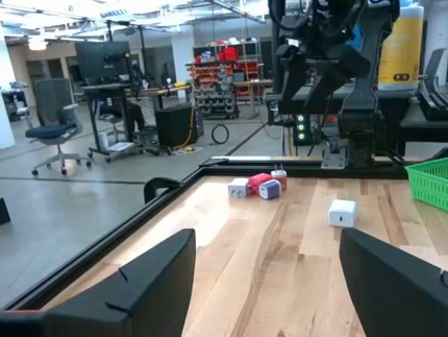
**Question:** Give the along-axis distance from the fingertip plane to the white cube near (344, 208).
**Answer:** 0.380m

